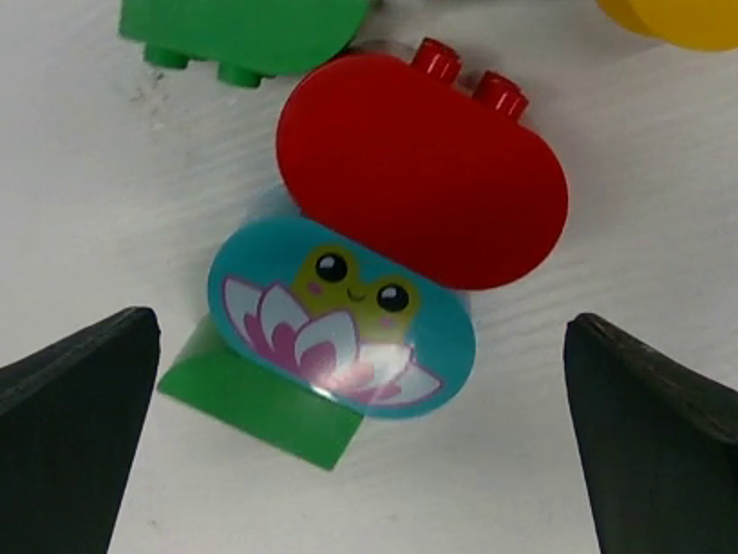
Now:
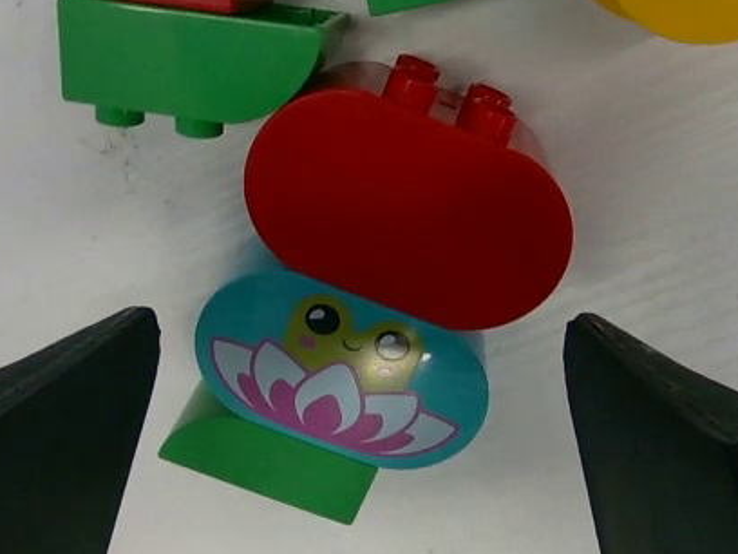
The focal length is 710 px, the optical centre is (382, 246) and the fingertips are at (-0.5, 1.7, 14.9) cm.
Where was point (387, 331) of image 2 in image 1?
[390, 284]
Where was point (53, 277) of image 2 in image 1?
[66, 216]
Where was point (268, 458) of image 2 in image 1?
[260, 399]
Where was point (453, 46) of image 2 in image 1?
[471, 36]
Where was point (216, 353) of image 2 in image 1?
[226, 292]
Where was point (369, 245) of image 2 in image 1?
[384, 201]
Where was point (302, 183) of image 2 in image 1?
[330, 137]
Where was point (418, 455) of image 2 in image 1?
[404, 406]
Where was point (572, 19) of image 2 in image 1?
[581, 25]
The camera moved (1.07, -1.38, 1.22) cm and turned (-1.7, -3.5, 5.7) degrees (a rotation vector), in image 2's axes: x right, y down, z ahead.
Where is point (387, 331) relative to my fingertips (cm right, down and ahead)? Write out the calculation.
In image 1: (390, 284)
Lens distortion: small
Without the rotation = (390, 284) rotated by (1.7, 3.5, -5.7) degrees = (436, 260)
Disparity in y = 260 − 331 = -71 px
Pixels from centre = 260 − 246 = 14 px
Depth = (focal length × move down − pixels from centre × move ahead) / disparity = (710 × (-1.38) − 14 × 1.22) / (-71) = (-979.8 − 17.08) / (-71) = -996.88 / (-71) = 14.0 cm
Right of the camera = (x − centre x) × depth / focal length = (387 − 382) × 14.0 / 710 = 0.1 cm
Down from the camera = (y − centre y) × depth / focal length = (331 − 246) × 14.0 / 710 = 1.7 cm
Offset = (right, down, depth) − fingertips = (0.1, 1.7, 14.0) − (-0.5, 1.7, 14.9) = (0.6, 0.0, -0.9) cm
Is that point where the fingertips would close? yes
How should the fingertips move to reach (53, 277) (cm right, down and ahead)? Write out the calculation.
In image 1: (66, 216)
Lens distortion: small
Without the rotation = (66, 216) rotated by (1.7, 3.5, -5.7) degrees = (114, 225)
Disparity in x = 114 − 53 = 61 px
Pixels from centre = 114 − 382 = -268 px
Depth = (focal length × move right − pixels from centre × move ahead) / disparity = (710 × 1.07 − (-268) × 1.22) / 61 = (759.7 − (-326.96)) / 61 = 1086.66 / 61 = 17.8 cm
Right of the camera = (x − centre x) × depth / focal length = (53 − 382) × 17.8 / 710 = -8.2 cm
Down from the camera = (y − centre y) × depth / focal length = (277 − 246) × 17.8 / 710 = 0.8 cm
Offset = (right, down, depth) − fingertips = (-8.2, 0.8, 17.8) − (-0.5, 1.7, 14.9) = (-7.7, -0.9, 2.9) cm
Is that point where the fingertips would close? no
